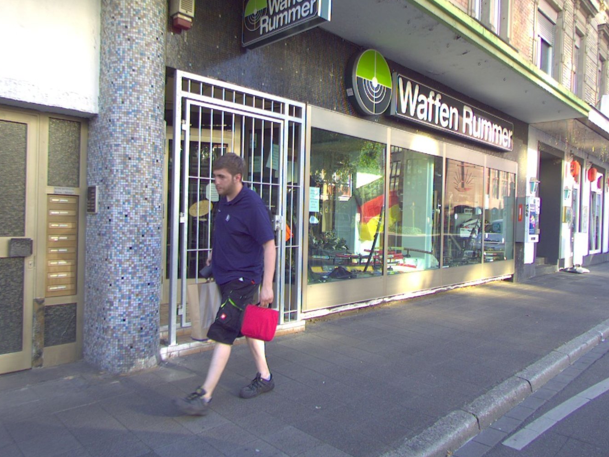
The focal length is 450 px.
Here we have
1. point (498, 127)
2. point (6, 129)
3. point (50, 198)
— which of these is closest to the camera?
point (6, 129)

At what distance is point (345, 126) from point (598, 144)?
471 inches

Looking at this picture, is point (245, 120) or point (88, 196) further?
point (245, 120)

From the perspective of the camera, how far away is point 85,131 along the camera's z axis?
4.16 meters

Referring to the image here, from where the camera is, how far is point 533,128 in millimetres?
11481

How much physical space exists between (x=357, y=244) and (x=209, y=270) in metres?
4.54

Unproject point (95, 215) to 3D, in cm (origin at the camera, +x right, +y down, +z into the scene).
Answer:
(-196, -12, 415)

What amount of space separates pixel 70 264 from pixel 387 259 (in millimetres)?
4378

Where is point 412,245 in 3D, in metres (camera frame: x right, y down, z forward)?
(1.96, 0.30, 8.44)

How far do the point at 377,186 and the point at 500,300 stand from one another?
9.28 ft

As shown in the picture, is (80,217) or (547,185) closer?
(80,217)

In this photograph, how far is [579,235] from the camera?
13463 millimetres

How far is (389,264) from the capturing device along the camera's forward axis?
7802mm

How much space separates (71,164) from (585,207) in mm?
15690

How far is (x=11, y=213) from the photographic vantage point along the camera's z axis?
3740 millimetres

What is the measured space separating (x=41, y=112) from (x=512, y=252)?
32.9 feet

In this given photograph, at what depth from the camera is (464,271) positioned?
28.8 feet

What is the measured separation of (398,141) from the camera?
7.00 meters

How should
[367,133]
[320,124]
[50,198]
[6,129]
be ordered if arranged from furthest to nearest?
[367,133], [320,124], [50,198], [6,129]

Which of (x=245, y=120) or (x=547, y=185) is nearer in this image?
(x=245, y=120)

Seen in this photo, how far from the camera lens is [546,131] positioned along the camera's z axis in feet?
39.8

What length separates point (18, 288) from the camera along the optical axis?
3.78 metres

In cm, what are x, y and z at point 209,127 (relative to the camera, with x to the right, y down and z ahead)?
(-124, -126, 583)
